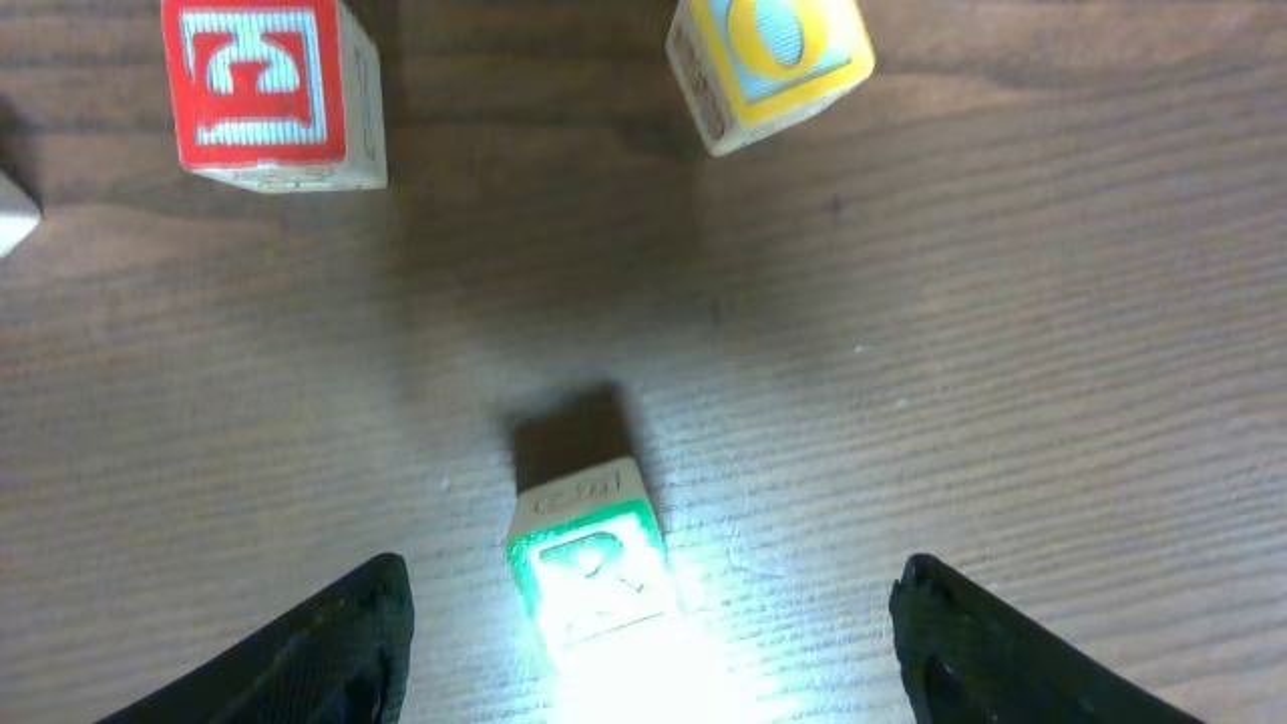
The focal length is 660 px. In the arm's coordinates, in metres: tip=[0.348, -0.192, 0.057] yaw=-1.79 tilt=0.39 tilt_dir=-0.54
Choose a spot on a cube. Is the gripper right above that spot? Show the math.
Cube: pixel (274, 59)
Spot straight below the gripper: (621, 517)
Offset right in the picture ≈ -0.061 m
Offset up in the picture ≈ 0.085 m
Picture right, in the arm's axes = (cos(yaw), sin(yaw)) = (cos(-1.79), sin(-1.79)) = (-0.217, -0.976)
Picture up, in the arm's axes = (-sin(yaw), cos(yaw)) = (0.976, -0.217)
Move = offset right × picture right + offset up × picture up = -0.061 × (-0.217, -0.976) + 0.085 × (0.976, -0.217) = (0.096, 0.041) m
Goal = tip + move = (0.348, -0.192) + (0.096, 0.041) = (0.444, -0.151) m
Distance to move = √(0.096² + 0.041²) = 0.104 m
Lined up (within 0.02 m)? 0.104 ≥ 0.02, so no
